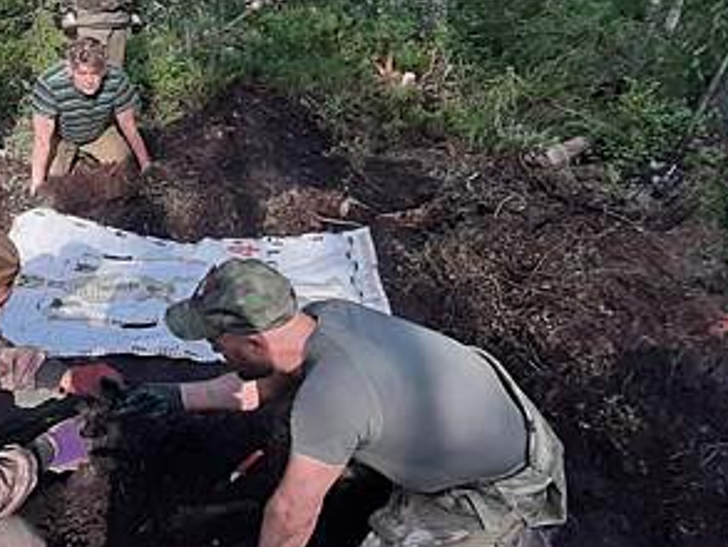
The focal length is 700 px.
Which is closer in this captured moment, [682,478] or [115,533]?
[115,533]

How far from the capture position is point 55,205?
4020 millimetres

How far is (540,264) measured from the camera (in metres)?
3.81

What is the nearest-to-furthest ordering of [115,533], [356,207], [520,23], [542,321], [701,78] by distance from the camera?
[115,533]
[542,321]
[356,207]
[701,78]
[520,23]

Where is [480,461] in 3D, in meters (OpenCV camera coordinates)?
(0.30, 0.51, 2.06)

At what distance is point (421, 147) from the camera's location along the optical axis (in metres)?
5.22

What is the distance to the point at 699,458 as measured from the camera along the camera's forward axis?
305 cm

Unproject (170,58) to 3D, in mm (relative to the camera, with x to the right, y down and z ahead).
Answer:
(-1657, -1837, 5749)

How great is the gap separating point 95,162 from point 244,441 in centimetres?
232

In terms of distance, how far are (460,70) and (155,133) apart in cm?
250

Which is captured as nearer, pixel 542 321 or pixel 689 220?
pixel 542 321

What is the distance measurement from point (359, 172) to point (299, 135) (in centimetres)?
71

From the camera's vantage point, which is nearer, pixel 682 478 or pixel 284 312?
pixel 284 312

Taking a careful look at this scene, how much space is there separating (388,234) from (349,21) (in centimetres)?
294

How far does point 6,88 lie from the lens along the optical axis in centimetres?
555

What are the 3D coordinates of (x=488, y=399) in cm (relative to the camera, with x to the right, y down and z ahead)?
(31, 34, 202)

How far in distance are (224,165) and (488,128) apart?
6.25 ft

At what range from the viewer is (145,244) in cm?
376

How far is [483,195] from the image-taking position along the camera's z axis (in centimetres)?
442

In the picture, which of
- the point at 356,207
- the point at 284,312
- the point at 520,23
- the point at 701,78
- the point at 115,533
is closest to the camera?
the point at 284,312

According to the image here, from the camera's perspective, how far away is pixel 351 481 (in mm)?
2614

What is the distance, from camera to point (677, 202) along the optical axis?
4605 millimetres

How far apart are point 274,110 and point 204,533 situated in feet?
12.2
